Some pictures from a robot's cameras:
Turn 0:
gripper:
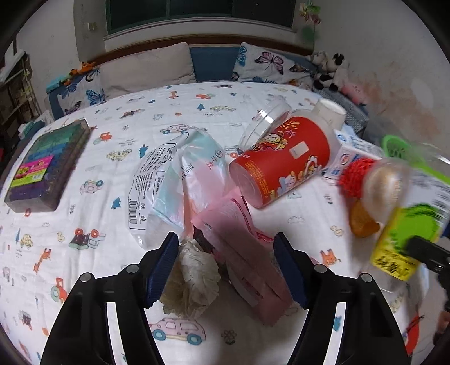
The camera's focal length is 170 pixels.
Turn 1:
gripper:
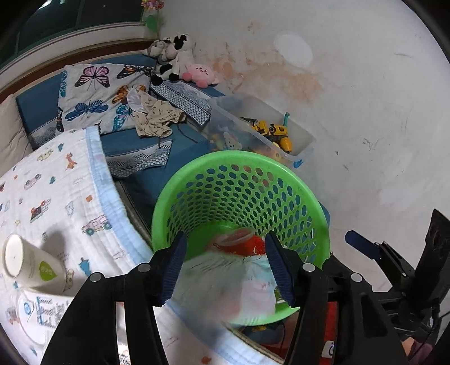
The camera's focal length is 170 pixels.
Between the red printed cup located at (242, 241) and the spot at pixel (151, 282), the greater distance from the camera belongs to the red printed cup located at (242, 241).
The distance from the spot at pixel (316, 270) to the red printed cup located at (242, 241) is 29 cm.
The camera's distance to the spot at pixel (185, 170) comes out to 25 cm.
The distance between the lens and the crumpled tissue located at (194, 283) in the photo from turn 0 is 10 cm.
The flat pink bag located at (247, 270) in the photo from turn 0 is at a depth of 13 cm.
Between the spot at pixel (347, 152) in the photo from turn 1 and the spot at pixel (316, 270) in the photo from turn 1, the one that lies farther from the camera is the spot at pixel (347, 152) in the photo from turn 1.
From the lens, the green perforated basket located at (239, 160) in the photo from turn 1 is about 30 cm away.
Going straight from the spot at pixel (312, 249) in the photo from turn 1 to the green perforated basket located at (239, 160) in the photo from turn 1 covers 20 cm.
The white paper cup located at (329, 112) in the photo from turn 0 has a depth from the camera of 21 cm.
